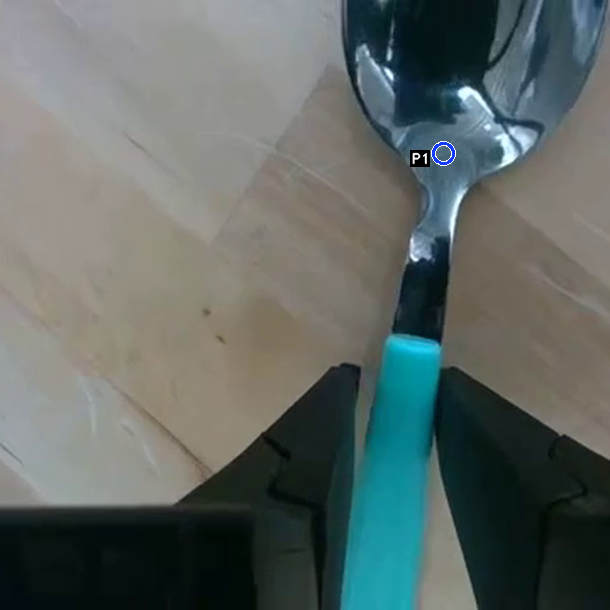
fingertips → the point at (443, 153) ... 5 centimetres
